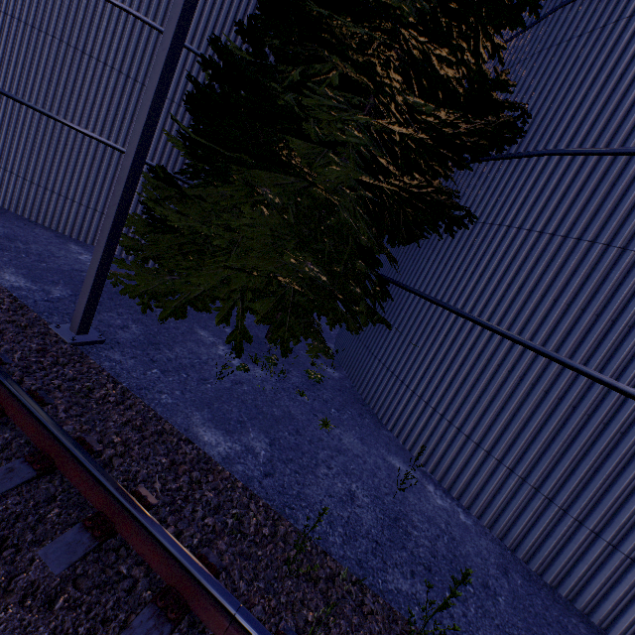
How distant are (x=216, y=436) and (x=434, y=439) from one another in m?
3.91

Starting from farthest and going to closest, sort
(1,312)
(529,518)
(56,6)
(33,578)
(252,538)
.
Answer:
(56,6), (529,518), (1,312), (252,538), (33,578)

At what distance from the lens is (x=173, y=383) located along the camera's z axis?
187 inches

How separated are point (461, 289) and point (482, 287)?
409mm

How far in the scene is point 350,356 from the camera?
29.2 feet

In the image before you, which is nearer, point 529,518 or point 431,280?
point 529,518

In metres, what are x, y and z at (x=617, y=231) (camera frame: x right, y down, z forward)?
(4.26, -1.22, 4.51)

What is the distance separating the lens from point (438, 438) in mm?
5773

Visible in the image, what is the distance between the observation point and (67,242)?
8461mm

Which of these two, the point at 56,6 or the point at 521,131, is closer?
the point at 521,131

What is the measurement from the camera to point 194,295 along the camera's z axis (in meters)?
6.42

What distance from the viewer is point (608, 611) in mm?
3992

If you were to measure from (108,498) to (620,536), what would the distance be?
582 centimetres

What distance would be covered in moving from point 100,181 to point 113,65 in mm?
2840

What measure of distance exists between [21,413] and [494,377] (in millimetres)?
6111

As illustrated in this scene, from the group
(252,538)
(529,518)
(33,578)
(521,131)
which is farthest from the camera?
(521,131)

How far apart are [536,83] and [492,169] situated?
1.72 metres

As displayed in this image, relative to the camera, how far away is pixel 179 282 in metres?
6.43

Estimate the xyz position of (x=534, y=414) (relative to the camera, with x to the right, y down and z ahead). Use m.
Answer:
(3.27, 1.46, 4.79)

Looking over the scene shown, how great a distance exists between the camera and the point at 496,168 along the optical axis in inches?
251

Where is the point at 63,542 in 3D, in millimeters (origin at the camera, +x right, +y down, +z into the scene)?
(-1741, 1537, 2172)

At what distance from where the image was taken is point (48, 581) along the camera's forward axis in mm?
1973

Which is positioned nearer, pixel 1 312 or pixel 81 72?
pixel 1 312
